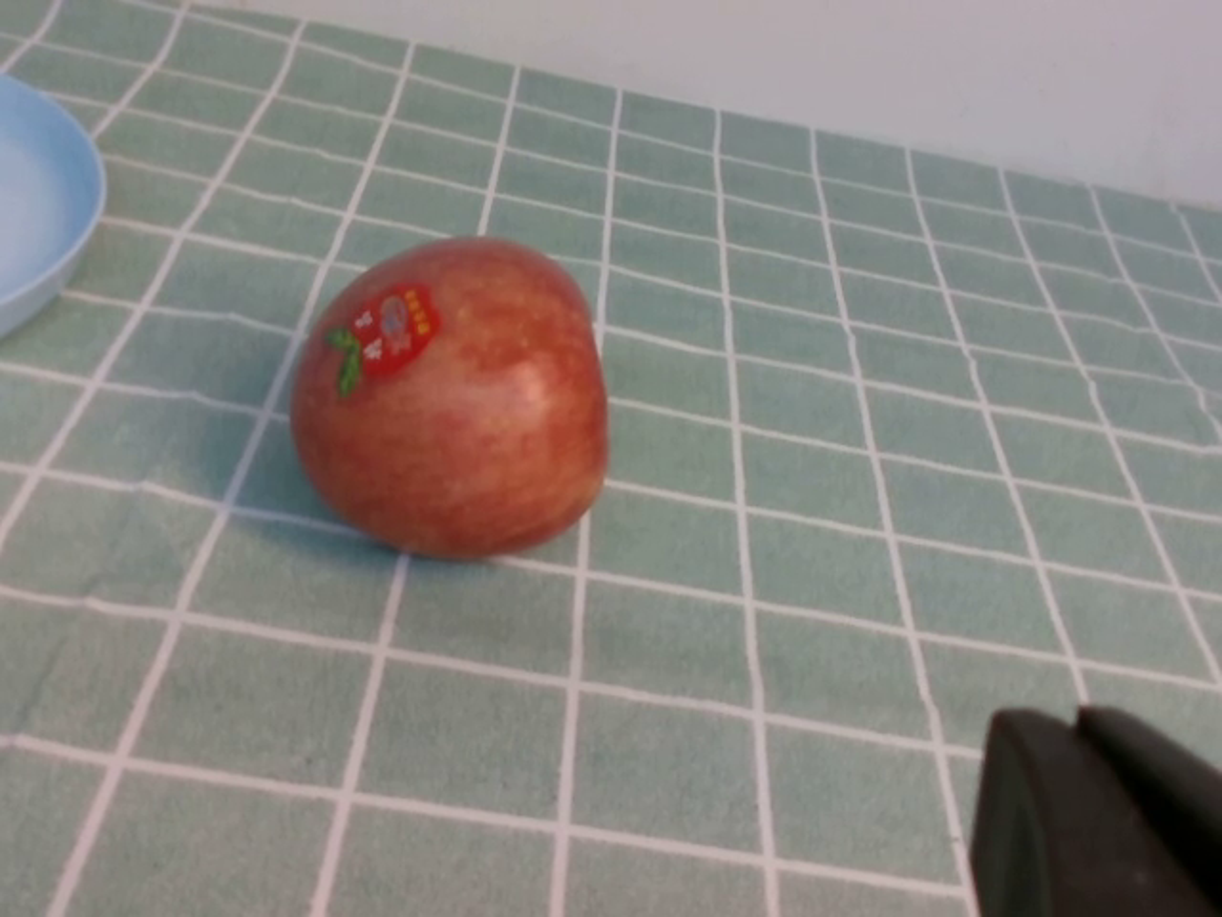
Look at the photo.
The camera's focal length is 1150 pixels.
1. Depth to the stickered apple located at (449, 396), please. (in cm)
28.0 centimeters
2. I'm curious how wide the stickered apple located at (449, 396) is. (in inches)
3.2 inches
